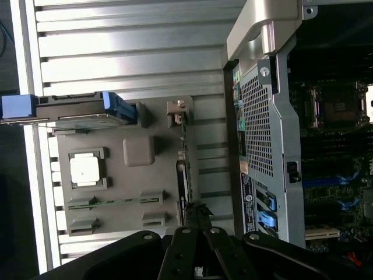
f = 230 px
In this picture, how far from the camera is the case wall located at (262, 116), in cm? around 25.4 cm
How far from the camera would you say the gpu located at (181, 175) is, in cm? around 29.3 cm
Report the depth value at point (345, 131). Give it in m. around 0.359 m
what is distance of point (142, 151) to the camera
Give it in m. around 0.226 m
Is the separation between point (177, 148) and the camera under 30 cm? no
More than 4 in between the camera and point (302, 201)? yes
